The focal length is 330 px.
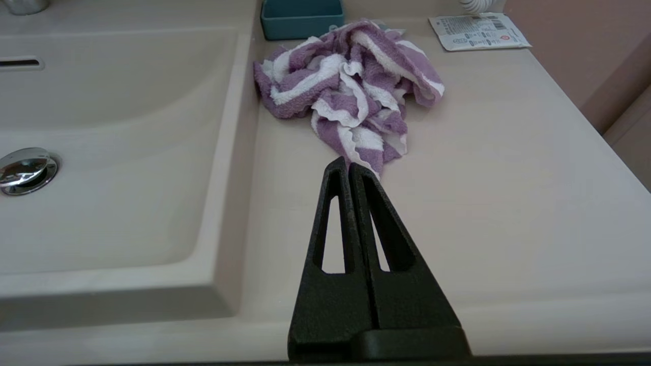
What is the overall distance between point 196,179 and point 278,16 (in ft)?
0.897

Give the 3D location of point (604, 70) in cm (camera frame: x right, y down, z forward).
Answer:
(53.0, -22.6, 61.4)

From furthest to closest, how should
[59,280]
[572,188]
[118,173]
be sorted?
[118,173] → [572,188] → [59,280]

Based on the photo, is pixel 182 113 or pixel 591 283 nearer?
pixel 591 283

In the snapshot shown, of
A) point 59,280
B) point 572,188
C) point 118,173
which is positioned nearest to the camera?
point 59,280

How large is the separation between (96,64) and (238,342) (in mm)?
394

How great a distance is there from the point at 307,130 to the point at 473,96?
0.672 ft

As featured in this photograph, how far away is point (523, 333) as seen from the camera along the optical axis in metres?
0.235

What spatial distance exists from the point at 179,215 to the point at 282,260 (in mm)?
134

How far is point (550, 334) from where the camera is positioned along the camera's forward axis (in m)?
0.234

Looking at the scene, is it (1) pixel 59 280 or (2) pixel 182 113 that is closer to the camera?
(1) pixel 59 280

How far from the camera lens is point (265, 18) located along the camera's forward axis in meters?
0.441

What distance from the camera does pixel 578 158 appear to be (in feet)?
1.083

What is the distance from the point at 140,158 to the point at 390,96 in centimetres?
31.2

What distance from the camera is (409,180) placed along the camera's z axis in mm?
324

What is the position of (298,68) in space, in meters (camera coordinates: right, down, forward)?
(-0.031, -0.130, 0.353)

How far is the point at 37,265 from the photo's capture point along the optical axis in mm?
326

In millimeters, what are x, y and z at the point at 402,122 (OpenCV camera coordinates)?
(78, -68, 337)

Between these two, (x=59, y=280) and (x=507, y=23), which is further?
(x=507, y=23)

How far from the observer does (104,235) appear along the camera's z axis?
13.33 inches

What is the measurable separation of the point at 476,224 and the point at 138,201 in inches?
13.83

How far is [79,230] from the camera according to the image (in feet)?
1.138

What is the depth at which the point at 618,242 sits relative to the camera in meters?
0.275
